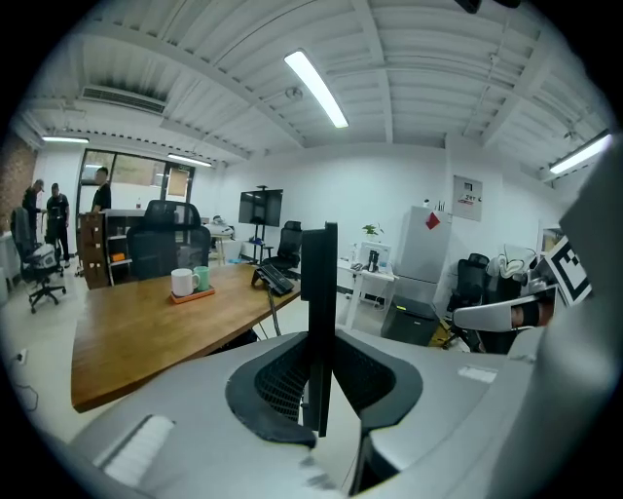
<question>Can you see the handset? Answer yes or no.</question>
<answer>Yes</answer>
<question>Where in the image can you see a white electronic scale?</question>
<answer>Not in frame</answer>
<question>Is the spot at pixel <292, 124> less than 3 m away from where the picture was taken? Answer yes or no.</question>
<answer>Yes</answer>
